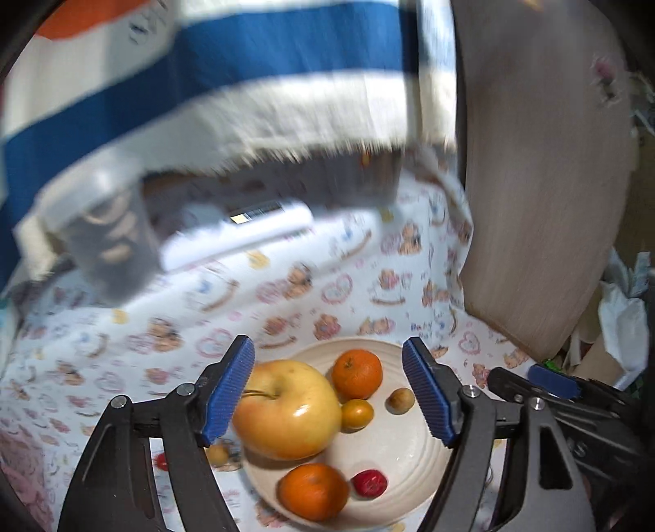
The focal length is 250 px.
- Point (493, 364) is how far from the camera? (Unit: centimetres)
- 23.9 centimetres
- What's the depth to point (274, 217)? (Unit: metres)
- 0.203 metres
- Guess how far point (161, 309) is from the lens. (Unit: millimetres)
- 171 millimetres
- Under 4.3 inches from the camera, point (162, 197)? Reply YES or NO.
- NO
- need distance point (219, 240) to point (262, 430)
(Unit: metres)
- 0.150 metres
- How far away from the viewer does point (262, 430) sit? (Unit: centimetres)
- 14.5 centimetres
